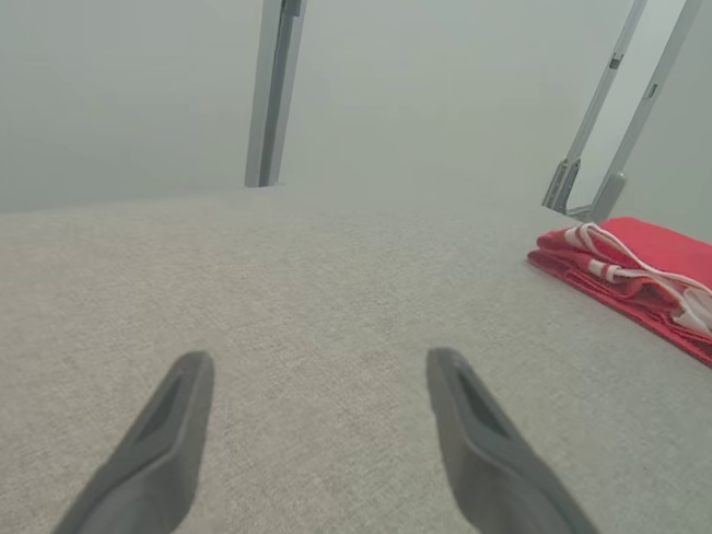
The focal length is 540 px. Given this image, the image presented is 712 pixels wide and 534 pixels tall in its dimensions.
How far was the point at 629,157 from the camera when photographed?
1.349m

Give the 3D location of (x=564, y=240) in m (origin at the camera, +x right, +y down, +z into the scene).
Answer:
(0.148, -0.018, 0.397)

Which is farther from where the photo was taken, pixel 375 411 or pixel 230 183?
pixel 230 183

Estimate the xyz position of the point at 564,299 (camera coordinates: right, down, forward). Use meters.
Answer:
(0.142, 0.023, 0.377)

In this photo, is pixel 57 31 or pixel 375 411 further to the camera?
pixel 57 31

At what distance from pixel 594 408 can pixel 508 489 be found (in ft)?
0.739

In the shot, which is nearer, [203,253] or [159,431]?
[159,431]

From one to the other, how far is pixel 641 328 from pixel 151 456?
1.186 feet

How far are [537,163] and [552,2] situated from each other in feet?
1.238

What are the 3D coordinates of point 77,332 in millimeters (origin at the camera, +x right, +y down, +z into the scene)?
(-119, 28, 224)

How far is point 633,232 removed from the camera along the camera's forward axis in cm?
42.2

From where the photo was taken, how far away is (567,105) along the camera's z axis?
127.7 cm

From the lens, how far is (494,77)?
106.0 cm

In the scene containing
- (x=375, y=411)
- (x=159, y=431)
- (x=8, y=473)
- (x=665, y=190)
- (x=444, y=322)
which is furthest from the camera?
(x=665, y=190)

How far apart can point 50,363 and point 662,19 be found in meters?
1.421

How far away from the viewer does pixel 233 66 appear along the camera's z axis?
702 mm

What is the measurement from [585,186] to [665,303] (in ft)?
3.812

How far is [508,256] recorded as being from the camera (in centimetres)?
42.6

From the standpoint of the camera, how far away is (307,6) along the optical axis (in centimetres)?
73.5

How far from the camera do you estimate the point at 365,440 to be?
210 millimetres

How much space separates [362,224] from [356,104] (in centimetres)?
50.9

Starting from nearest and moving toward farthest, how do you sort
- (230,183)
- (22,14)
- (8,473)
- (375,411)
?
(8,473), (375,411), (22,14), (230,183)

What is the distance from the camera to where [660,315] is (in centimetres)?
36.7
